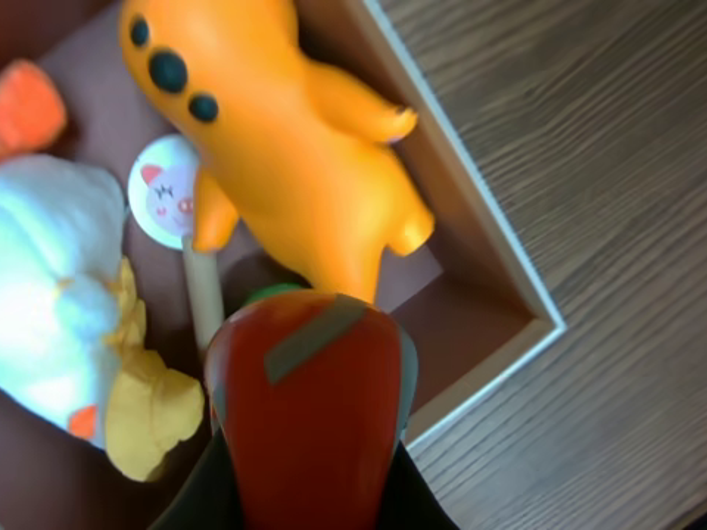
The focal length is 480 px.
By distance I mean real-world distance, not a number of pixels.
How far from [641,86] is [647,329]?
0.134 meters

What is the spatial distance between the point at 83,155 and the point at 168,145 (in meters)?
0.039

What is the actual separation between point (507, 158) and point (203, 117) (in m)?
0.157

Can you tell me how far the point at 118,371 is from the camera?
17.3 centimetres

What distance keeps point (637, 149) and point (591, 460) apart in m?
0.181

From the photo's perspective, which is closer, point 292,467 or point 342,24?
point 292,467

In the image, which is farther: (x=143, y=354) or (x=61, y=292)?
(x=143, y=354)

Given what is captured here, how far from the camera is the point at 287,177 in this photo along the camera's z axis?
0.538 feet

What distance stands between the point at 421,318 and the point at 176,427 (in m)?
0.117

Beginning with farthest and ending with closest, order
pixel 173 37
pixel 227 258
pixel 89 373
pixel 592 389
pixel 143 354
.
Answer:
pixel 592 389, pixel 227 258, pixel 143 354, pixel 89 373, pixel 173 37

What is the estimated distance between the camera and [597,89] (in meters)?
0.251

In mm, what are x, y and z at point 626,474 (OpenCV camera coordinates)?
(167, 129, 305)

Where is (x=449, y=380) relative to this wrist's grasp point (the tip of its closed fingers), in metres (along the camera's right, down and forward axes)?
(0.044, 0.008, 0.082)

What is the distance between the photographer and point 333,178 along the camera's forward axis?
165 mm

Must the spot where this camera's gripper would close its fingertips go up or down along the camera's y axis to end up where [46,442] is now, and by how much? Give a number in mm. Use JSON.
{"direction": "down", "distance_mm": 40}

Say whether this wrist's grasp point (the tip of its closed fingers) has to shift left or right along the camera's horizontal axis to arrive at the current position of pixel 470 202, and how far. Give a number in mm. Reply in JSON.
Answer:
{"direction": "right", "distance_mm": 47}

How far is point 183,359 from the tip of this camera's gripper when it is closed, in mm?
150

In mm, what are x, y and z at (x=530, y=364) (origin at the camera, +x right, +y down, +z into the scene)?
(98, 55, 274)

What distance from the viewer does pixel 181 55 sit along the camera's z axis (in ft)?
0.471

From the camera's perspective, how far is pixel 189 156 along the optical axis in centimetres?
19.9

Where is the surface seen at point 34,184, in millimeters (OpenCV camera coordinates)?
(-103, -26, 146)

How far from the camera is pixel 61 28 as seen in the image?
17.6cm

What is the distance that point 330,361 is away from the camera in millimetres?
70

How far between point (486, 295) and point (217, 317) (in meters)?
0.118

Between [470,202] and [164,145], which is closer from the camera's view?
[470,202]

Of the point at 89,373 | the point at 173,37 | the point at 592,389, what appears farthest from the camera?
the point at 592,389

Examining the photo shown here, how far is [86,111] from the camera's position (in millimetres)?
196
